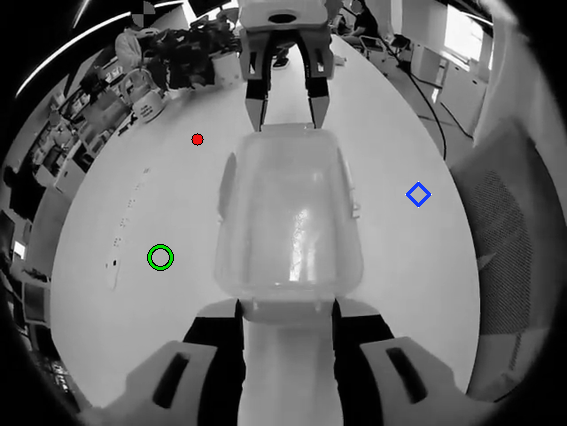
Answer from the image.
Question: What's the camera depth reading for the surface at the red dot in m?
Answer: 0.337

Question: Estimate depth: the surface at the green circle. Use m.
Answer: 0.218

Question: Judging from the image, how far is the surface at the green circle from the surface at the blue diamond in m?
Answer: 0.382

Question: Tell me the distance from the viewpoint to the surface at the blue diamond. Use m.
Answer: 0.221

